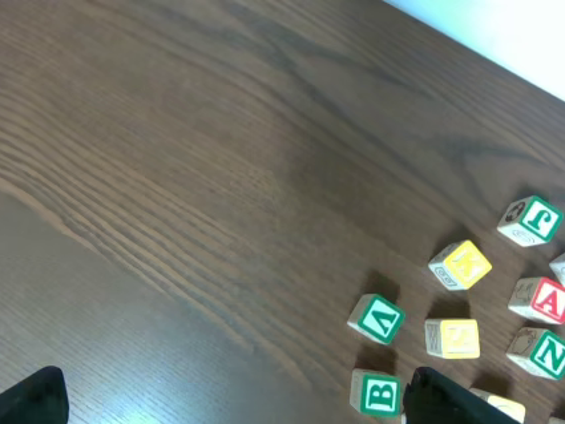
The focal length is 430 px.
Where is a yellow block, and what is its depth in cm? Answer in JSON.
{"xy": [467, 263], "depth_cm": 35.1}
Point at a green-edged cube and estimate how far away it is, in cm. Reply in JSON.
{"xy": [376, 319], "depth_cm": 34.5}
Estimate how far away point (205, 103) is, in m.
0.404
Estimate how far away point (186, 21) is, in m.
0.416
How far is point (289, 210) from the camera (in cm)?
38.9
